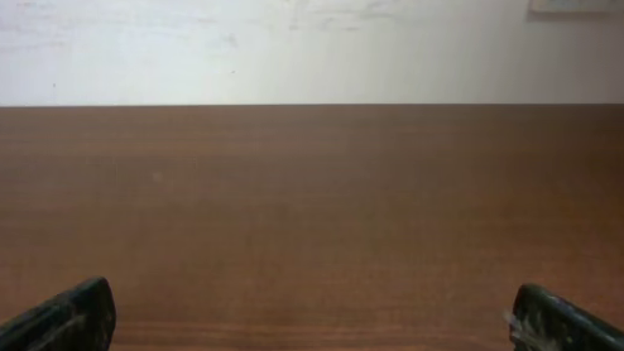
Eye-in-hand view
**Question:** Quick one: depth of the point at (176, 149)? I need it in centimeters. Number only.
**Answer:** 50.9

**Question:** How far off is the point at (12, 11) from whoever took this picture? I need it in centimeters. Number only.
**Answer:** 54.2

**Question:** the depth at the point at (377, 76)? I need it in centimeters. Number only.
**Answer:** 60.3

